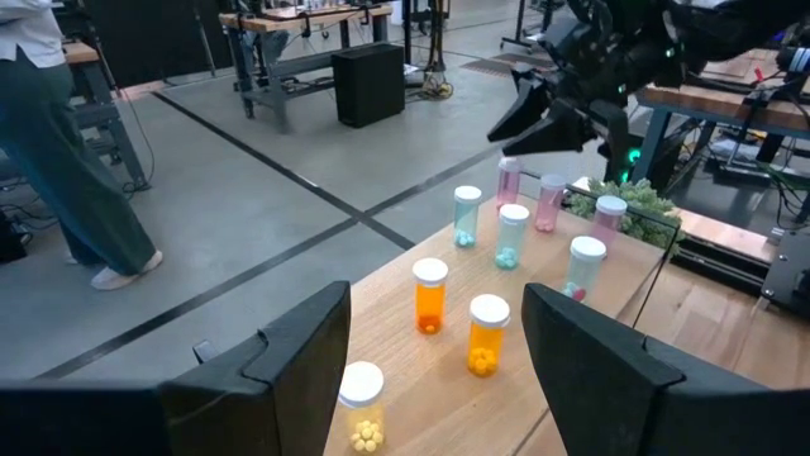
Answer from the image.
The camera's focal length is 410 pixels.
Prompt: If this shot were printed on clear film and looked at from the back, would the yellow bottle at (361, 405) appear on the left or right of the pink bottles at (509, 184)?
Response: right

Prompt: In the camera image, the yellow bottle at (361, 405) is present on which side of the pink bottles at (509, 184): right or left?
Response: left

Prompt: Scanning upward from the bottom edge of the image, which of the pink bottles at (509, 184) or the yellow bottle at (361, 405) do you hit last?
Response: the pink bottles

